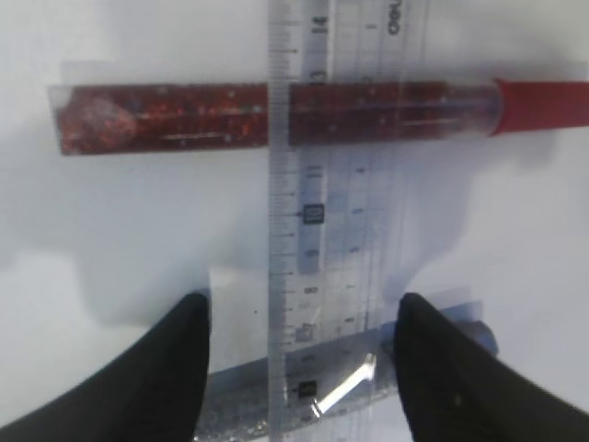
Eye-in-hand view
Operator: What's the range from the camera to the red glitter glue tube at pixel [185, 114]?
1) 19.3cm 2) 27.7cm 3) 9.4cm 4) 13.5cm
Robot: 3
Operator: Range to pixel [514, 314]?
1) 4.4cm 2) 14.9cm 3) 8.1cm 4) 27.5cm
Robot: 2
Operator: Tell me if pixel [309, 384] is farther away than pixel [116, 166].
1) No 2) Yes
Robot: 2
Operator: The red glitter glue tube at pixel [185, 114] to pixel [309, 384], how far?
1) 4.3cm 2) 8.2cm 3) 29.7cm 4) 15.6cm
Robot: 2
Operator: How far does pixel [87, 133] sit from pixel [116, 166]?
1) 2.9cm 2) 1.3cm
Robot: 2
Operator: Find the real distance, not the image one, between pixel [371, 348] and pixel [538, 336].
1) 6.3cm 2) 2.9cm
Robot: 1
Operator: Tell me the distance between pixel [514, 314] and pixel [463, 88].
1) 8.1cm 2) 3.8cm
Robot: 1
